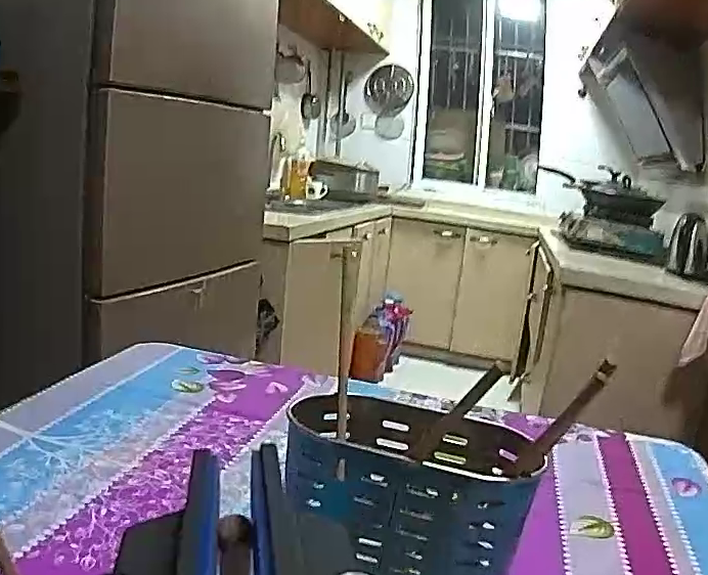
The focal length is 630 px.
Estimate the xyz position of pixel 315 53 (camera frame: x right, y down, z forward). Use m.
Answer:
(-0.178, -1.307, 3.349)

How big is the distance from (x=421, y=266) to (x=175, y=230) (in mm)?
2237

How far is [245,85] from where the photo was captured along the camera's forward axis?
50.09 inches

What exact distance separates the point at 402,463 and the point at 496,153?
3.55 m

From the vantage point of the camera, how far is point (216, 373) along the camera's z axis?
2.537 feet

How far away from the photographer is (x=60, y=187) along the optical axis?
0.96m

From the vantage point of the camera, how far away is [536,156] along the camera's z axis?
3.60m

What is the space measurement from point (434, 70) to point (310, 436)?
359.0 centimetres

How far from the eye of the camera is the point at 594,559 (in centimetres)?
46.7

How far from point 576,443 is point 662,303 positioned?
3.633 feet

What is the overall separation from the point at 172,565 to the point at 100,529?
0.41 metres

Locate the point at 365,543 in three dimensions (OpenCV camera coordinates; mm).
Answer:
(10, 144, 337)

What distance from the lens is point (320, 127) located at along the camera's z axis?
3.53m

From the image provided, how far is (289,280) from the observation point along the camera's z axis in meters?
1.91

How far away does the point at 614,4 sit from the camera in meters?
1.92

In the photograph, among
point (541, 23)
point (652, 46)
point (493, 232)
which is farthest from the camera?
point (541, 23)

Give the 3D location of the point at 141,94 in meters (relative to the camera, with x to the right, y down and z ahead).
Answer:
(-0.342, -0.326, 0.969)

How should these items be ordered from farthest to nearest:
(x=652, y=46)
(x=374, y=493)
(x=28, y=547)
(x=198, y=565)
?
(x=652, y=46) > (x=28, y=547) > (x=374, y=493) > (x=198, y=565)

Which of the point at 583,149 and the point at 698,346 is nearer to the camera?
the point at 698,346

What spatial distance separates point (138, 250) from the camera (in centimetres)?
102.8

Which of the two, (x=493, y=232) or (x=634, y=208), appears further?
(x=493, y=232)

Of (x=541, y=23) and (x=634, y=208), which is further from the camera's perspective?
(x=541, y=23)

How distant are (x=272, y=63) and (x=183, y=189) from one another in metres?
0.44
